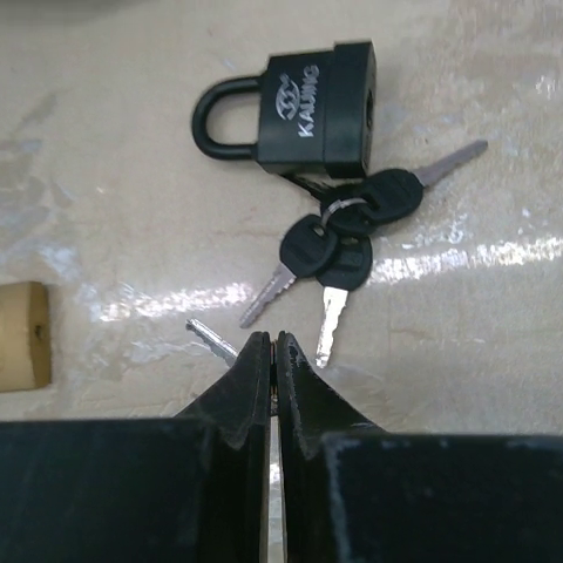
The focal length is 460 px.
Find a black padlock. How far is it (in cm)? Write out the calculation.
Pixel: (314, 94)
Opposite edges: (284, 55), (284, 174)
Apparent size = 174 - 55 = 119 px
Actual size ~ 5.2 cm
Distance = focal length * actual size / apparent size = 460 * 5.2 / 119 = 20.1 cm
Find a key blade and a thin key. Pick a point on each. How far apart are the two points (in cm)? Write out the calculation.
Key blade: at (429, 175), depth ~ 20.6 cm
Thin key: at (310, 245), depth ~ 20.9 cm
Gap in the image plane ~ 6.2 cm
Depth gap = 20.9 - 20.6 = 0.3 cm
Straight-line distance = sqrt(gap in the image plane**2 + depth gap**2) = sqrt(6.2**2 + 0.3**2) = 6.2 cm
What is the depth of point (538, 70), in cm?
20.0
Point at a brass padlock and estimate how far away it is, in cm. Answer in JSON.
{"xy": [5, 337], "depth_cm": 23.8}
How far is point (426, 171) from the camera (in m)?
0.207
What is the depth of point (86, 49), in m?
0.264
